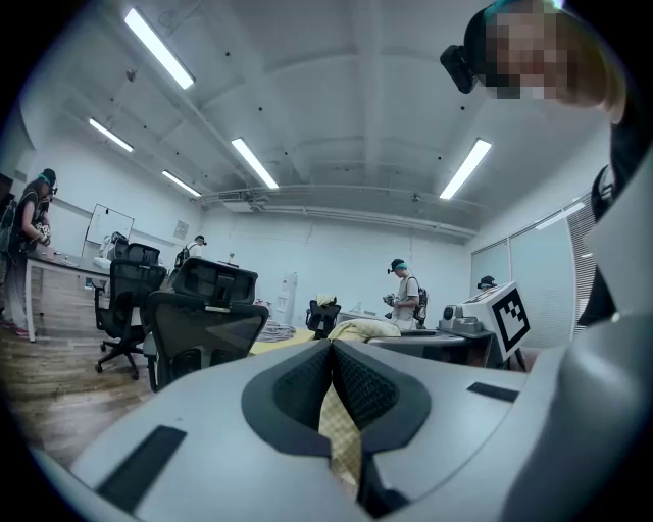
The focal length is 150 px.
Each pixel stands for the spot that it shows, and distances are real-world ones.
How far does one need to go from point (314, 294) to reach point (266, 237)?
2.046 metres

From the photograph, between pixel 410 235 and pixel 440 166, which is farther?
pixel 410 235

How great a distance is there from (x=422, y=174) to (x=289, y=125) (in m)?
2.862

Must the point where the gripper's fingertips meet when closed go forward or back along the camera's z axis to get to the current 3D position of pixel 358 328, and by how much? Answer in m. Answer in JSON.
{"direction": "forward", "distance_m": 0.050}

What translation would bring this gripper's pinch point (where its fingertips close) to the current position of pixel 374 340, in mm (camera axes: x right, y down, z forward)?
(42, 30, 41)

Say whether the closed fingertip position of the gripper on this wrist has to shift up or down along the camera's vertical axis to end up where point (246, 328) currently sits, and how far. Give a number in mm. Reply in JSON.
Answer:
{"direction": "down", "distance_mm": 265}

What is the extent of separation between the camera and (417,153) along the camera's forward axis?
2.313 metres

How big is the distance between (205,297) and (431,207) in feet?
13.679

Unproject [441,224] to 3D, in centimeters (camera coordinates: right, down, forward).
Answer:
(244.1, -80.8, 284.2)

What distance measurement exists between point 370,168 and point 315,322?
3.375 m

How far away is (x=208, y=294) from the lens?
49.2cm

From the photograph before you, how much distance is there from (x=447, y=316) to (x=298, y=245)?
3813 millimetres

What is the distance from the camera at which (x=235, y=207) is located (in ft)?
13.285

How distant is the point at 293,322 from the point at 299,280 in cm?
102.9

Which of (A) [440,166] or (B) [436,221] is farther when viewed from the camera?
(B) [436,221]

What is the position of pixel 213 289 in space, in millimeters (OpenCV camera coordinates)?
(-426, 101, 495)

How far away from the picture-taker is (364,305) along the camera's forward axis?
3360mm

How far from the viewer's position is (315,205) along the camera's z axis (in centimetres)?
366.4

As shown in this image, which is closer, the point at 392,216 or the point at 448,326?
the point at 448,326

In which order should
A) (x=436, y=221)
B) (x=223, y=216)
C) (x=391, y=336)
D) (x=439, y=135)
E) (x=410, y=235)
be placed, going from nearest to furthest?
(x=391, y=336)
(x=439, y=135)
(x=436, y=221)
(x=410, y=235)
(x=223, y=216)

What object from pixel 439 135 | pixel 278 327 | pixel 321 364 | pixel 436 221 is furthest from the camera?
pixel 436 221

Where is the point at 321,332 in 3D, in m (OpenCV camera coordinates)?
(-0.111, 1.300, 2.677)

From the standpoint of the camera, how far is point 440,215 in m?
3.074

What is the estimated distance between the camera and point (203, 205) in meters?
4.591

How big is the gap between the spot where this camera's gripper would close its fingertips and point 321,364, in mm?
27

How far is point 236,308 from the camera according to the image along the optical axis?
56.4 centimetres

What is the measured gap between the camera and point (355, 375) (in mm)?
76
